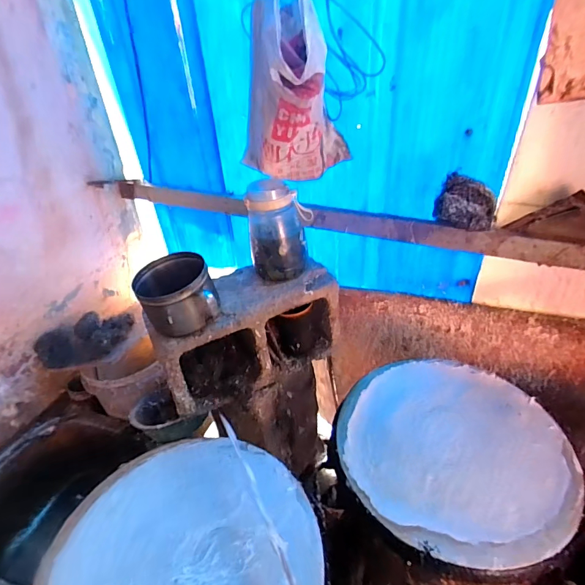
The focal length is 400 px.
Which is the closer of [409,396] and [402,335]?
[409,396]

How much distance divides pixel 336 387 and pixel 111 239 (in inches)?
32.70

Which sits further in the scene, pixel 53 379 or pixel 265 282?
pixel 53 379

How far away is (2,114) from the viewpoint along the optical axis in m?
0.808

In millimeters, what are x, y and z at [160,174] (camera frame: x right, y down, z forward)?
(-357, -319, 1069)

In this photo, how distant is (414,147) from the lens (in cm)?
76.3

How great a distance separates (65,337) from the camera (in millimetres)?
1026

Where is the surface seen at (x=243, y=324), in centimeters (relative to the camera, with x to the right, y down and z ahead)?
(-9.3, 6.0, 74.7)

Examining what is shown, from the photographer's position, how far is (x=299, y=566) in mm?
524

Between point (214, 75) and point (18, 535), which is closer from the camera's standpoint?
point (214, 75)

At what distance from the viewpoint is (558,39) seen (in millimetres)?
555

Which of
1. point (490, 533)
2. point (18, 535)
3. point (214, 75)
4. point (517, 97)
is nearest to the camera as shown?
point (490, 533)

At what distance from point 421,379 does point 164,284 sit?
0.524 metres

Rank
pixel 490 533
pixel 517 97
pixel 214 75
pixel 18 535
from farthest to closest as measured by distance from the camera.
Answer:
1. pixel 18 535
2. pixel 214 75
3. pixel 517 97
4. pixel 490 533

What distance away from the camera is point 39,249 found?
943mm

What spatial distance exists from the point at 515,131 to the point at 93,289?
3.491 ft

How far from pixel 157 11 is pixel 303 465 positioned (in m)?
1.120

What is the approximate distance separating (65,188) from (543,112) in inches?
39.98

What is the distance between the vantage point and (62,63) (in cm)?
91.6

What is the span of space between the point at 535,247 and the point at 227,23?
717 millimetres

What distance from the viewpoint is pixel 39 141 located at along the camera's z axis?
892 mm

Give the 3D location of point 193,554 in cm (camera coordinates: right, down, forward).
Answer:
(-13.2, 34.8, 52.7)

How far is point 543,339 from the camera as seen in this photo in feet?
2.827
